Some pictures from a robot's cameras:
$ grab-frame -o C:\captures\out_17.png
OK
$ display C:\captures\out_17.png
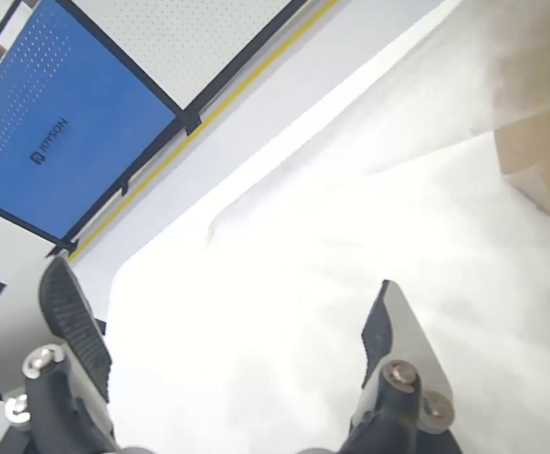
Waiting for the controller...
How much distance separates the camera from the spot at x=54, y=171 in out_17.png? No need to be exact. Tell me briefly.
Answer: About 2051 mm.
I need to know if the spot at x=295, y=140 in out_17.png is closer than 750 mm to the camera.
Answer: Yes
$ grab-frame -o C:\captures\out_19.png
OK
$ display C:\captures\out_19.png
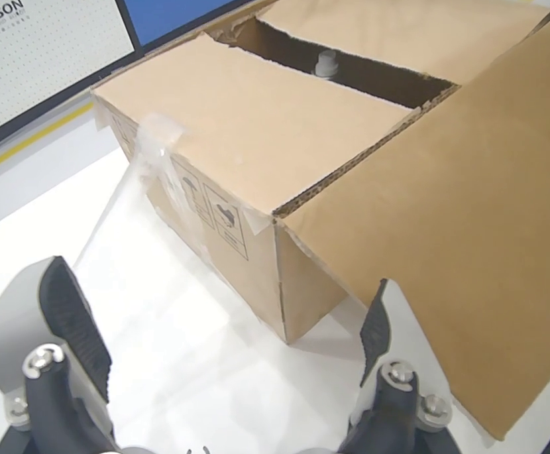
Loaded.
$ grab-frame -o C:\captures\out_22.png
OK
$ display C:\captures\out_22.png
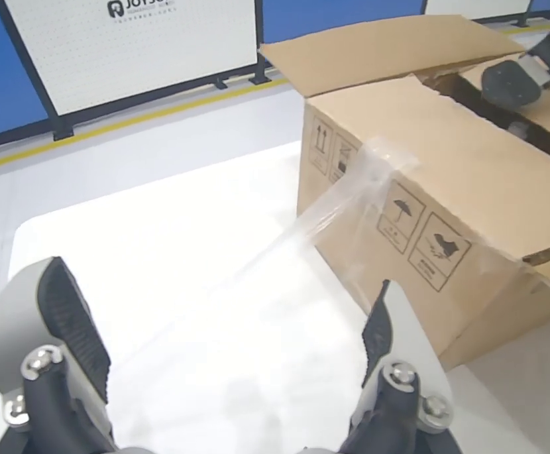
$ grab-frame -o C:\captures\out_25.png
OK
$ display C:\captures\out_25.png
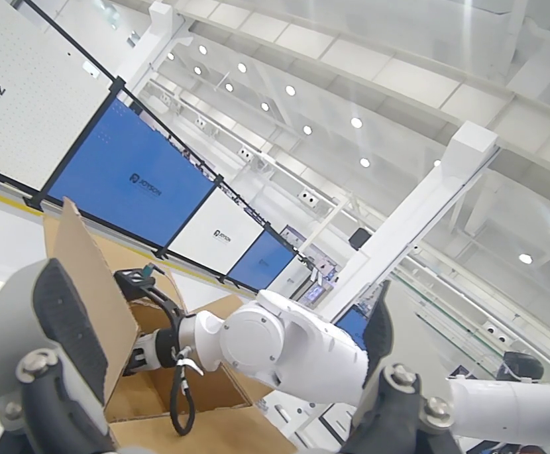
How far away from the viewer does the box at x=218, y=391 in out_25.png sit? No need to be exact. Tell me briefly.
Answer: Roughly 536 mm.
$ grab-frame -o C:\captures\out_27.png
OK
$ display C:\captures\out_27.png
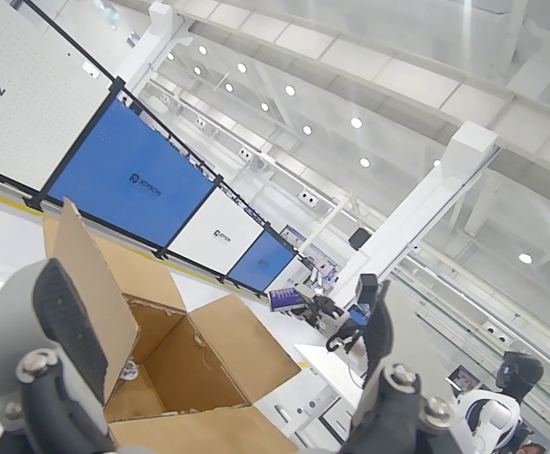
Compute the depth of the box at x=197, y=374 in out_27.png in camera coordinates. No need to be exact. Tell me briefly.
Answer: 565 mm or so.
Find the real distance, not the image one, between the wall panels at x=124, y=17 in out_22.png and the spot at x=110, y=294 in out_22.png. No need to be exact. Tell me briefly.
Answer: Around 2161 mm, point to point.
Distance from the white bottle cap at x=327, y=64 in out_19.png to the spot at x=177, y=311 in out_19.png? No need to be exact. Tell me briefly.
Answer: I get 288 mm.
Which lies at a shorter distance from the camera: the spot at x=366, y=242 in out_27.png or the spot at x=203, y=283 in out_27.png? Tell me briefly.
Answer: The closer one is the spot at x=203, y=283 in out_27.png.
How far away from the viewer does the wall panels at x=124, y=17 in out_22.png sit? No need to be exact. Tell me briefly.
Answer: Roughly 1891 mm.
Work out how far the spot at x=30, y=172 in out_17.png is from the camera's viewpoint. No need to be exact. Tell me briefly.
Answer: Somewhere near 1990 mm.
